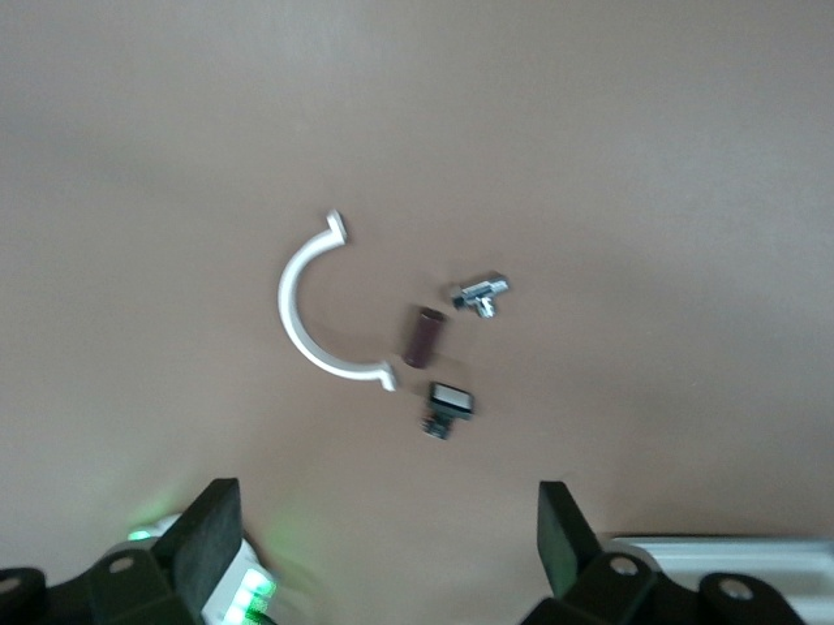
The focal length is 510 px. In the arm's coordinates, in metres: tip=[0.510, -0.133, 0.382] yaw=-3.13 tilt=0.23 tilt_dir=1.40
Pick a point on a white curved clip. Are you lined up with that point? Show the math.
White curved clip: pixel (334, 237)
Where the gripper would land: (426, 262)
Gap right in the image ≈ -0.092 m
Gap up in the image ≈ 0.030 m
Image right, in the arm's axes = (cos(yaw), sin(yaw)) = (cos(-3.13), sin(-3.13)) = (-1.000, -0.012)
Image up, in the arm's axes = (-sin(yaw), cos(yaw)) = (0.012, -1.000)
Move = gap right × image right + gap up × image up = -0.092 × (-1.000, -0.012) + 0.030 × (0.012, -1.000) = (0.092, -0.029) m
Goal = tip + move = (0.510, -0.133) + (0.092, -0.029) = (0.602, -0.162) m
Distance to move = √(0.092² + (-0.029)²) = 0.096 m
Lined up (within 0.02 m)? 0.096 ≥ 0.02, so no
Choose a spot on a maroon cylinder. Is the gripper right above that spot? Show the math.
Maroon cylinder: pixel (430, 319)
Where the gripper would land: (426, 262)
Gap right in the image ≈ 0.004 m
Gap up in the image ≈ -0.056 m
Image right, in the arm's axes = (cos(yaw), sin(yaw)) = (cos(-3.13), sin(-3.13)) = (-1.000, -0.012)
Image up, in the arm's axes = (-sin(yaw), cos(yaw)) = (0.012, -1.000)
Move = gap right × image right + gap up × image up = 0.004 × (-1.000, -0.012) + (-0.056) × (0.012, -1.000) = (-0.005, 0.056) m
Goal = tip + move = (0.510, -0.133) + (-0.005, 0.056) = (0.505, -0.077) m
Distance to move = √((-0.005)² + 0.056²) = 0.056 m
Lined up (within 0.02 m)? 0.056 ≥ 0.02, so no
